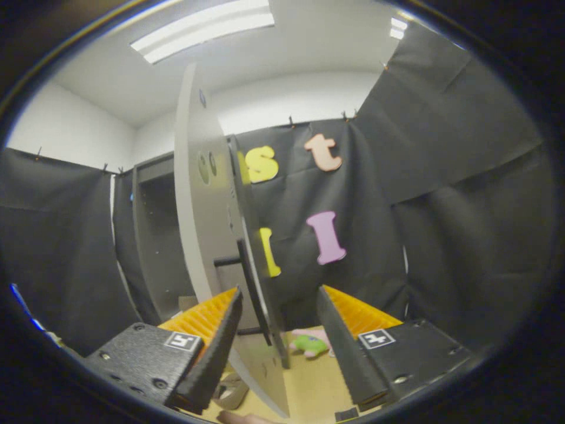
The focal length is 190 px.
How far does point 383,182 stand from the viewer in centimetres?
99.6

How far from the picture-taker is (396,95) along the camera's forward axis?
564 millimetres

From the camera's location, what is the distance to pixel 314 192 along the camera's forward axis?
1.03 m

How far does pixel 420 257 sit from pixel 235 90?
2.20m

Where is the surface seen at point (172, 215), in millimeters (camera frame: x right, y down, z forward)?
(-483, 15, 738)

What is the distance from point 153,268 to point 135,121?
7.197 feet

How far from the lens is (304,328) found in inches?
36.12

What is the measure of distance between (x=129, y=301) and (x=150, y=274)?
2.571 ft

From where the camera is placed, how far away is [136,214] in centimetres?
49.3

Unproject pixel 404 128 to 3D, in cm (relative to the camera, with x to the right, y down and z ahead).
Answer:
(56.5, -43.9, 65.2)

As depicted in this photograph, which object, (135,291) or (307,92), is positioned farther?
(307,92)

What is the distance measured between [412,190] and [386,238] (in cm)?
35.2

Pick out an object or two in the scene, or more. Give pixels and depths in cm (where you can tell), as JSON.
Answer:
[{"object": "shoe cabinet", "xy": [156, 235], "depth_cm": 58.5}, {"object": "pale grey shoe", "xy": [231, 392]}, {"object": "black bar handle", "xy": [252, 283]}, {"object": "tan floor", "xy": [315, 383]}]

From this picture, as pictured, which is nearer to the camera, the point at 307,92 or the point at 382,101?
the point at 382,101

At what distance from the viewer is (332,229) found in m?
0.98

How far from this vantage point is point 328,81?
1425 mm

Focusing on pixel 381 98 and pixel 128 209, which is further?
pixel 128 209

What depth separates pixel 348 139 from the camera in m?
1.05
